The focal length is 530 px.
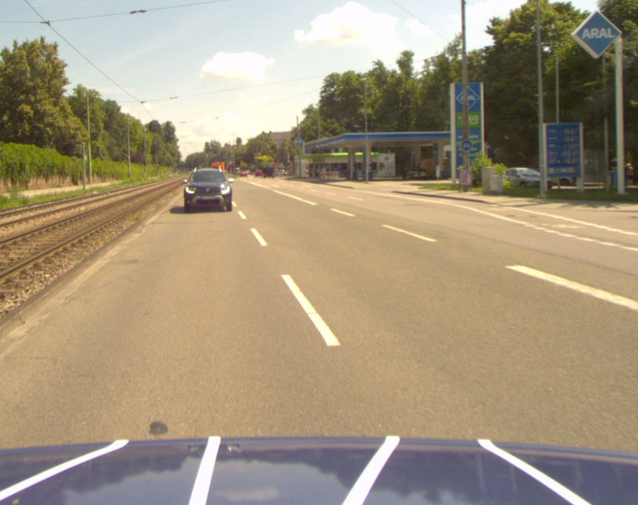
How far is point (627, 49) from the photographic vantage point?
25.9m

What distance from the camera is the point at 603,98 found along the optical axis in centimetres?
2576

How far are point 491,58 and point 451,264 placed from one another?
4536 cm

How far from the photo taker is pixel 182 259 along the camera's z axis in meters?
9.63

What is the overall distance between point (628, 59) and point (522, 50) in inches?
827

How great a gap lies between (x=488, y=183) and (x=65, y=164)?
36.1 m

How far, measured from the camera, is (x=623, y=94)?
82.8ft

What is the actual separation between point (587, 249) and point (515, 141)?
127ft

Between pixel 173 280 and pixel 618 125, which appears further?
pixel 618 125

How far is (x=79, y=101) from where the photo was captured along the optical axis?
67739 mm

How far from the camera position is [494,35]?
4999cm

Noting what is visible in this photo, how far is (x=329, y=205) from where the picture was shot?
23320mm

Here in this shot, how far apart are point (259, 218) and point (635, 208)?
49.0 feet

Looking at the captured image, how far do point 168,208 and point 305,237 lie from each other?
11794 millimetres

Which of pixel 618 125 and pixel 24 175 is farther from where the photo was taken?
pixel 24 175

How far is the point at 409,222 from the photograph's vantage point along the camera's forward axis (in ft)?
52.7

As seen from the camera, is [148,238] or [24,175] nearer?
[148,238]

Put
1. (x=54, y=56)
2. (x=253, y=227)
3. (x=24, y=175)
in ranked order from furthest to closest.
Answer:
(x=54, y=56), (x=24, y=175), (x=253, y=227)

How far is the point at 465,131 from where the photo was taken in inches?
1409

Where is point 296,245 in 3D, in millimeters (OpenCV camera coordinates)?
(-571, -167, 11198)

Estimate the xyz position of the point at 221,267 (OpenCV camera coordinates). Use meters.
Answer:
(-1.71, 0.24, 8.84)

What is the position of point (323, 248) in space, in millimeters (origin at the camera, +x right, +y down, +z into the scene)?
(-32, -121, 10962)

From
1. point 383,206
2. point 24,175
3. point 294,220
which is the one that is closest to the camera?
point 294,220
